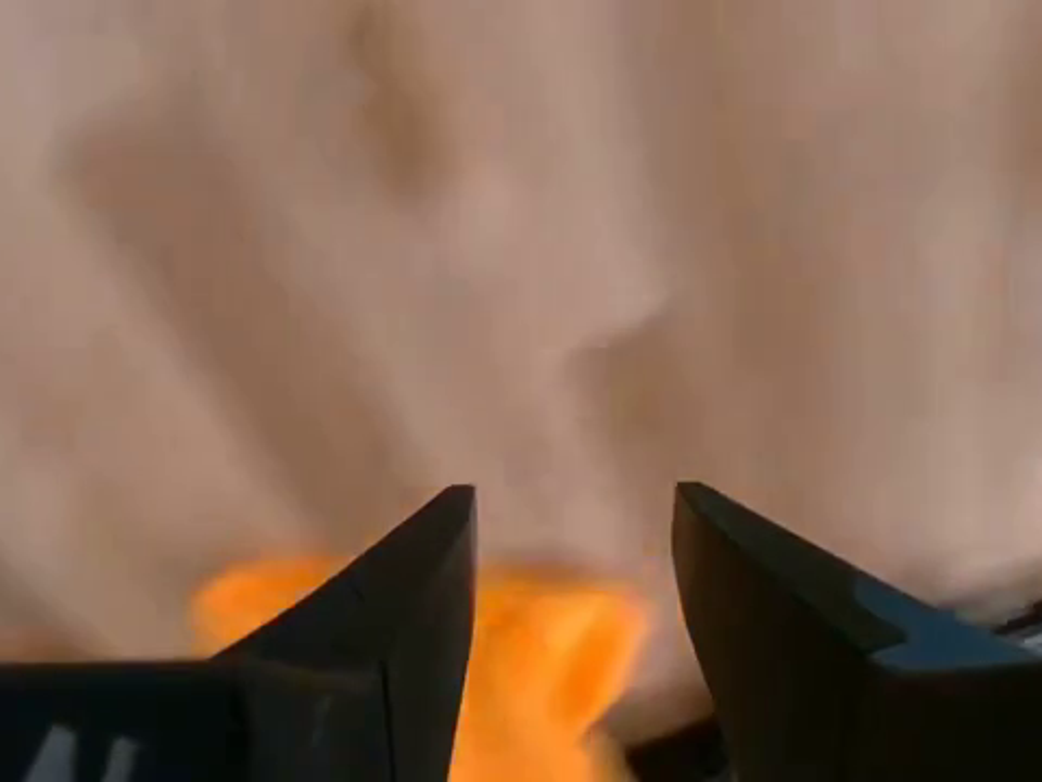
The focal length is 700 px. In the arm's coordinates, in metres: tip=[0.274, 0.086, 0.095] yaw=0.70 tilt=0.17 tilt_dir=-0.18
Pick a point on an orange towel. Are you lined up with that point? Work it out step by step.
Orange towel: pixel (526, 631)
Spot straight below the gripper: (512, 287)
Offset right in the image ≈ 0.005 m
Offset up in the image ≈ -0.129 m
Image right, in the arm's axes = (cos(yaw), sin(yaw)) = (cos(0.70), sin(0.70)) = (0.765, 0.644)
Image up, in the arm's axes = (-sin(yaw), cos(yaw)) = (-0.644, 0.765)
Move = offset right × image right + offset up × image up = 0.005 × (0.765, 0.644) + (-0.129) × (-0.644, 0.765) = (0.087, -0.095) m
Goal = tip + move = (0.274, 0.086) + (0.087, -0.095) = (0.361, -0.009) m
Distance to move = √(0.087² + (-0.095)²) = 0.129 m
Lined up (within 0.02 m)? 0.129 ≥ 0.02, so no
